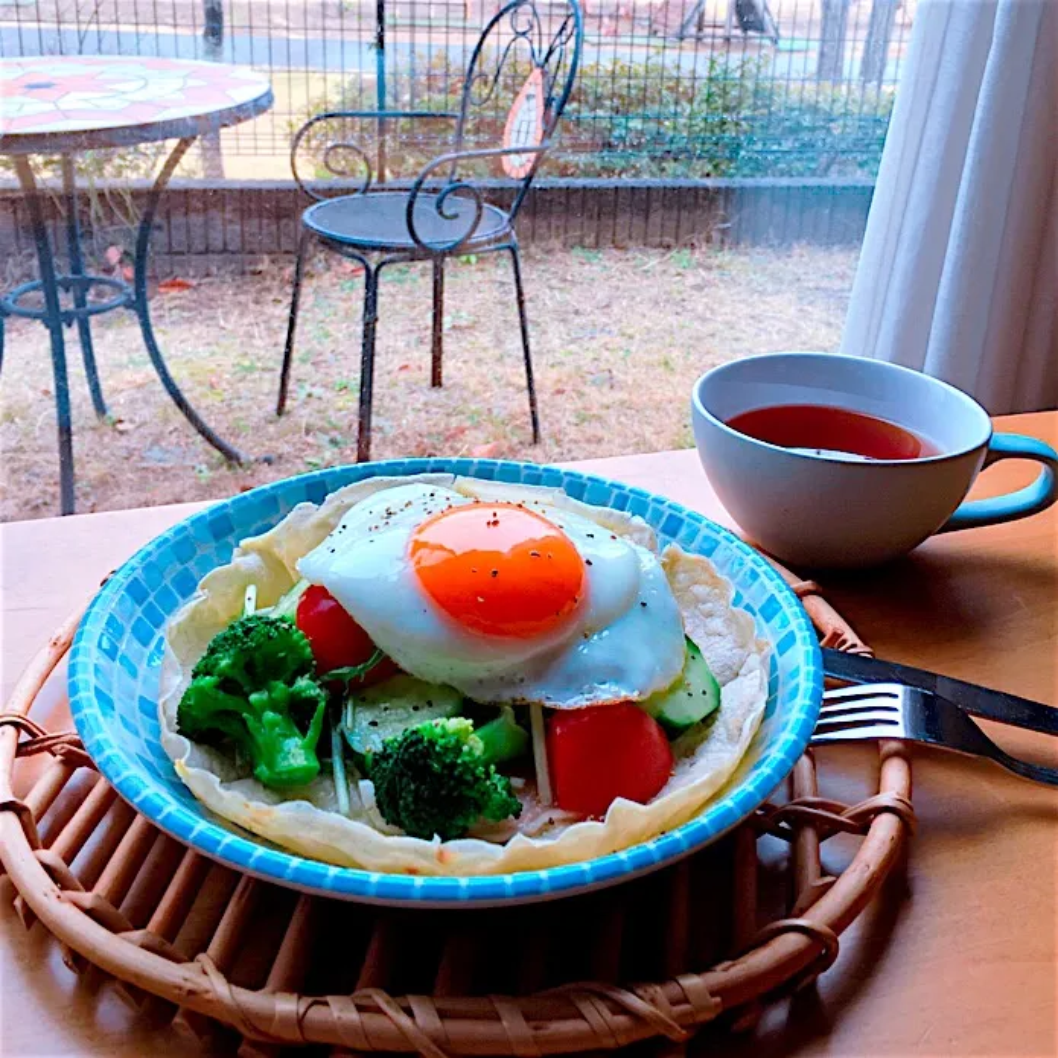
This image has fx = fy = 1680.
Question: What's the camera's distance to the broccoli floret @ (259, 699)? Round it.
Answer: 46 cm

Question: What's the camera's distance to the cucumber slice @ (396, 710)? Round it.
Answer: 47 cm

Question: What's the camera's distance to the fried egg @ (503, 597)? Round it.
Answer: 48 cm

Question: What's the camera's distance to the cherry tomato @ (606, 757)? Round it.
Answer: 46 cm

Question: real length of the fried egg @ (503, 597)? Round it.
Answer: 11 cm

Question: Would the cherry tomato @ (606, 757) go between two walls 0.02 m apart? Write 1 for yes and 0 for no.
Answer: 0

